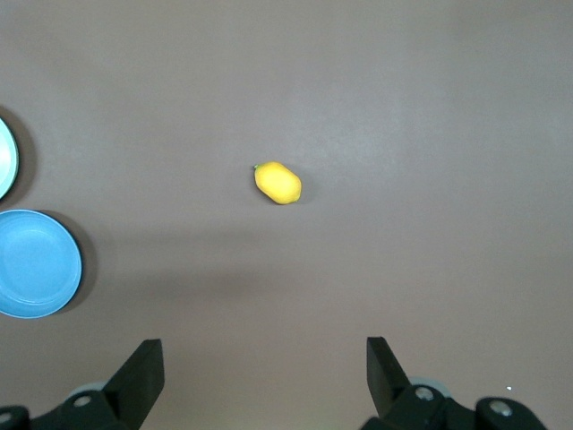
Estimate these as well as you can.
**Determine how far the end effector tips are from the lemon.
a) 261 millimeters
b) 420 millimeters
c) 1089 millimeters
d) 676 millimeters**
b

